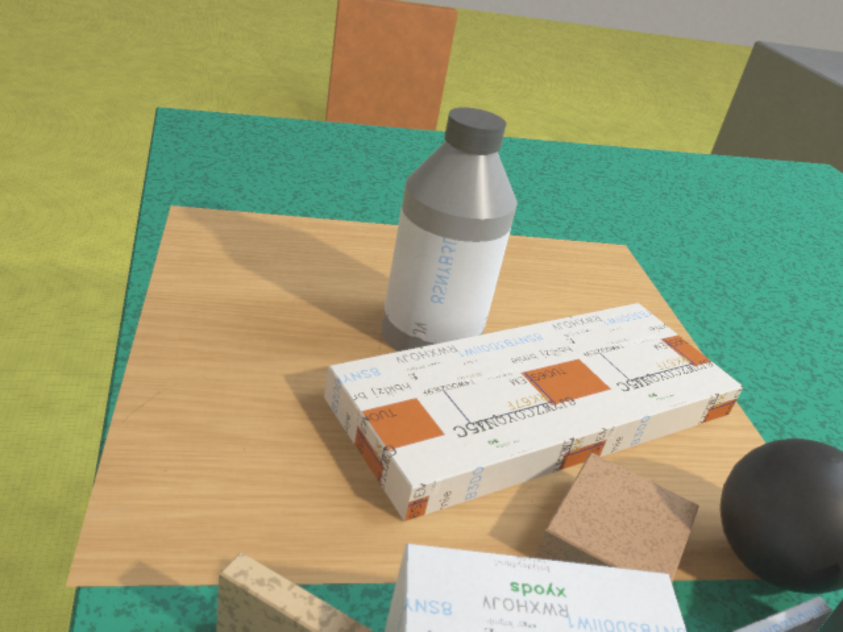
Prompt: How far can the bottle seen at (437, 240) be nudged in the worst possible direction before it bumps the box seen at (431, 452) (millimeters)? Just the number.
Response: 4

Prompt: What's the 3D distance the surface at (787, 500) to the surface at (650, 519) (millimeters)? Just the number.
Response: 57

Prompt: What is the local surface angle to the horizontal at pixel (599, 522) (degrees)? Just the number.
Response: 0

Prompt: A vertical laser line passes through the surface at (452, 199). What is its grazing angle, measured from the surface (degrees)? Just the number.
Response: 33

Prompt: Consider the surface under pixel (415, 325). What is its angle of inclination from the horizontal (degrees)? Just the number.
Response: 90

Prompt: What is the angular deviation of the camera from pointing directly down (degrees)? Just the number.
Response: 57

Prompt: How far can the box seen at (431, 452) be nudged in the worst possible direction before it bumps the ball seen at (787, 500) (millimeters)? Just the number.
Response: 52

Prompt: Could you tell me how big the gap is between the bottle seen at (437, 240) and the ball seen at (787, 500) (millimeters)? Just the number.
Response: 154

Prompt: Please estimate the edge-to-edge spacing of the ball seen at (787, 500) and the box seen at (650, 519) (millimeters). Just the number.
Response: 9

